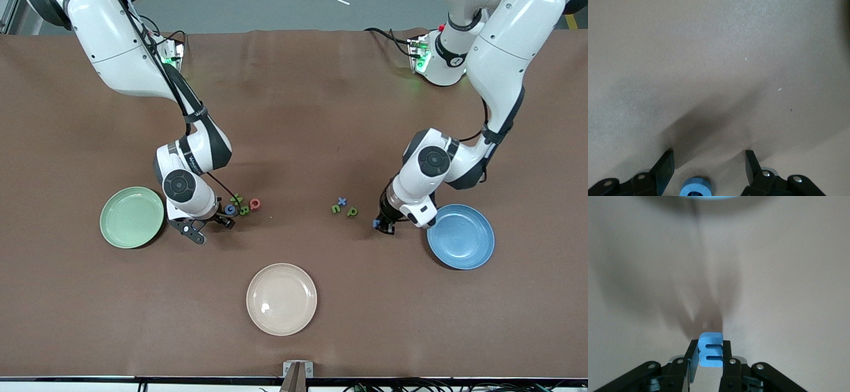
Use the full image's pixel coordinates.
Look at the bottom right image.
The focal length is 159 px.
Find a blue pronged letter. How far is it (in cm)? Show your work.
Location: (711, 349)
Endpoints: (698, 350), (723, 349)
Size in pixels = √((723 - 698)² + (350 - 349)²) = 25 px
Real size ≈ 2.2 cm
Depth = focal length × real size / size in pixels = 159 × 2.2 / 25 = 14.0 cm
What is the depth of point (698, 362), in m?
0.152
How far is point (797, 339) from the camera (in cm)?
19.0
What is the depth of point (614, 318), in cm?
15.8
